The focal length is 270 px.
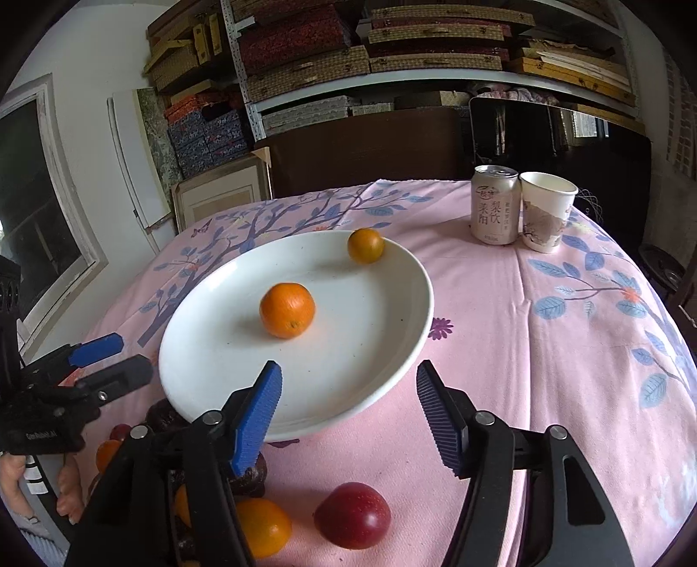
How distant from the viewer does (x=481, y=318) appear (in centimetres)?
21.2

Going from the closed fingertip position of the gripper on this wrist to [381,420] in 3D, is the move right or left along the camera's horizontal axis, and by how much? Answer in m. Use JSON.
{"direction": "right", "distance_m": 0.020}

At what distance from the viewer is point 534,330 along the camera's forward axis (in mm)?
186

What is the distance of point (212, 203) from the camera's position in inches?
45.94

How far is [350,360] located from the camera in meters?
0.20

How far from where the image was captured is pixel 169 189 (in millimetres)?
1206

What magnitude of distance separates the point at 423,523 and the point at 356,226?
364mm

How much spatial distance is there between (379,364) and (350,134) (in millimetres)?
1042

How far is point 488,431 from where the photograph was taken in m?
0.06

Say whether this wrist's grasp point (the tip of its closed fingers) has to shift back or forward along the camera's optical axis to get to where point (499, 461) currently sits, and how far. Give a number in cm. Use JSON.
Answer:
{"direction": "back", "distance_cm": 7.8}

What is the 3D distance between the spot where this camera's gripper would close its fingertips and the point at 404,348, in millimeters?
62

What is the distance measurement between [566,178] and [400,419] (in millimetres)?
1154

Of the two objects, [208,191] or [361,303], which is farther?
[208,191]

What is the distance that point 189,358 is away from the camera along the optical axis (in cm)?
21.7

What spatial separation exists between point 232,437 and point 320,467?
105 mm

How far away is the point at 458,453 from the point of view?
6.4 cm

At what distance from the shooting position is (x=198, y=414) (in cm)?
15.3

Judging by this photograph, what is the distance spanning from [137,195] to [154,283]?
1104 millimetres

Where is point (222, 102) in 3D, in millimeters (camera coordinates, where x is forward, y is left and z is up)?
(1101, 726, 1109)

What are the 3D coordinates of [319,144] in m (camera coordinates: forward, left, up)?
(0.998, 0.132, 0.645)

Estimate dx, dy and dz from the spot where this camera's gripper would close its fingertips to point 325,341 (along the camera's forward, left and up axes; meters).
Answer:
(0.094, 0.022, -0.001)

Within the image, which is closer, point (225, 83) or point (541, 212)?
point (541, 212)

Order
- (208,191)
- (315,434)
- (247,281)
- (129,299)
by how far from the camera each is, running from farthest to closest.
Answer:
(208,191) → (129,299) → (247,281) → (315,434)

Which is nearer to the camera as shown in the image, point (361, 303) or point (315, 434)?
point (315, 434)

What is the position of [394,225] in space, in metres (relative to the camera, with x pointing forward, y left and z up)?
(0.368, -0.063, 0.102)

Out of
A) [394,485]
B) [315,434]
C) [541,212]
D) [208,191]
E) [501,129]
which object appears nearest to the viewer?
[394,485]

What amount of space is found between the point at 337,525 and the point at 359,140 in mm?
1142
